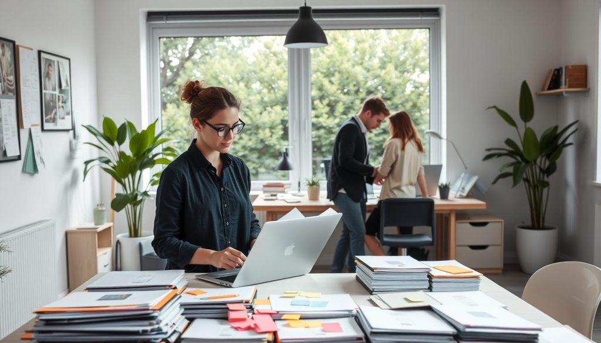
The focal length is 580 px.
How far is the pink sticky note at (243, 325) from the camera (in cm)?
158.9
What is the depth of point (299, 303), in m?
1.803
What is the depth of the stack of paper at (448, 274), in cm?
197.5
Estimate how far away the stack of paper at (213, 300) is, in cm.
172.1
